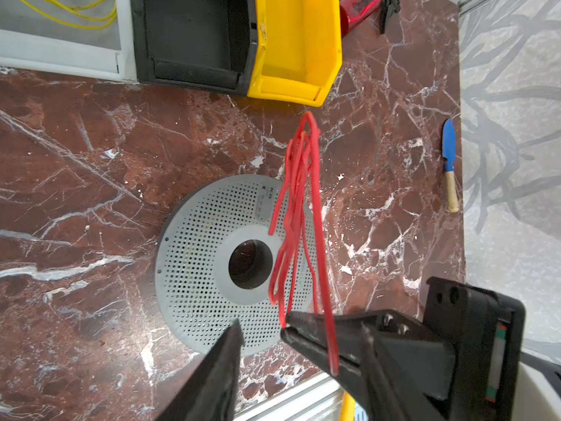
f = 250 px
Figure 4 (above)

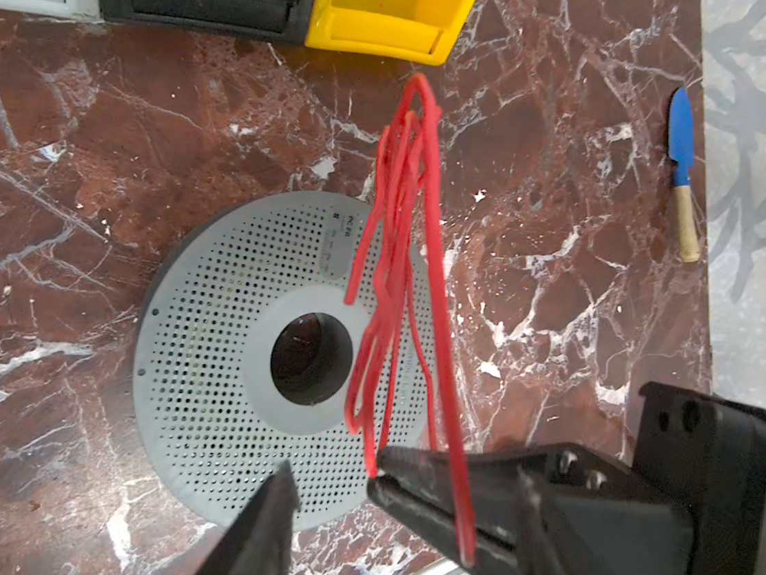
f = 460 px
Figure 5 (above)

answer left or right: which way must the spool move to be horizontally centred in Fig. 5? Right
